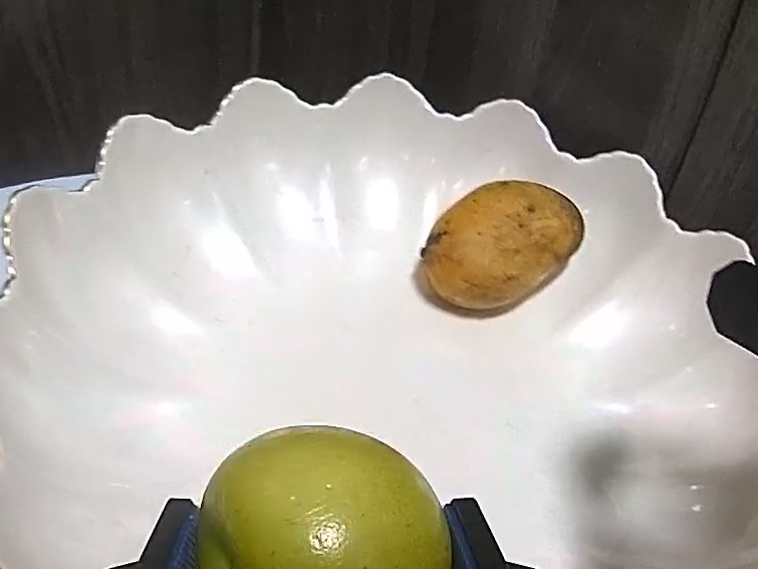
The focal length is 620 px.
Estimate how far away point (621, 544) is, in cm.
18.5
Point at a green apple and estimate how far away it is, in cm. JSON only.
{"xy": [325, 555], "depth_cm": 8.6}
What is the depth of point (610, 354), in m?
0.241
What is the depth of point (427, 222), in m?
0.277
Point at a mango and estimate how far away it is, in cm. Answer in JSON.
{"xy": [504, 258], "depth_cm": 23.7}
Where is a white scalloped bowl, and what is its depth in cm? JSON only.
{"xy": [288, 317], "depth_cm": 25.4}
